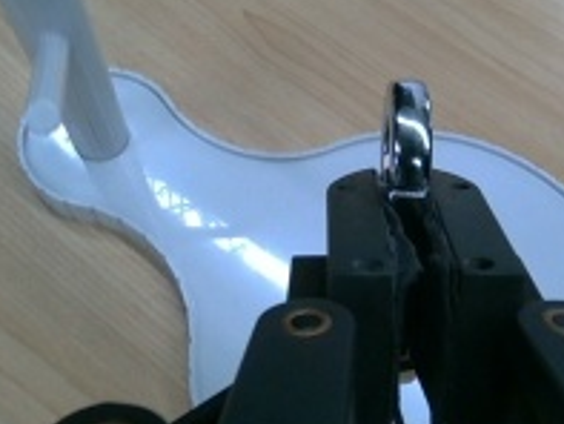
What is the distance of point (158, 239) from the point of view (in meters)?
0.227

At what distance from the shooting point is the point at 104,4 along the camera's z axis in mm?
275

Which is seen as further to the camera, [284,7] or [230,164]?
[284,7]

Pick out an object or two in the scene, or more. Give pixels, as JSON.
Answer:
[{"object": "white jewelry stand", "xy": [70, 70]}, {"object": "silver ring", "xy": [405, 138]}]

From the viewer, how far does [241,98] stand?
0.261 meters

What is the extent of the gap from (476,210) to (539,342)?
29mm

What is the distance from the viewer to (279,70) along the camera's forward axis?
267 mm

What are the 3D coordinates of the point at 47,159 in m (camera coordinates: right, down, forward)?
(-0.084, -0.020, 0.234)

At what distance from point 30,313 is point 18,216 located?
0.122 ft

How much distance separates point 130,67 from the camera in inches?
10.41

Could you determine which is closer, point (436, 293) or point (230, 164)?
point (436, 293)

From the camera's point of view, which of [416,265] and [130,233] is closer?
[416,265]

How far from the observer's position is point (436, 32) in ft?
0.915

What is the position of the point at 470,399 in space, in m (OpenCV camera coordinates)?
(0.024, 0.024, 0.078)

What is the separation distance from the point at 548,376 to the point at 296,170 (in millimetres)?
181

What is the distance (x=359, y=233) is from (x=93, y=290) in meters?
0.164

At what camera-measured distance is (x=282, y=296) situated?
0.730ft

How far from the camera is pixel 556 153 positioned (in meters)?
0.259
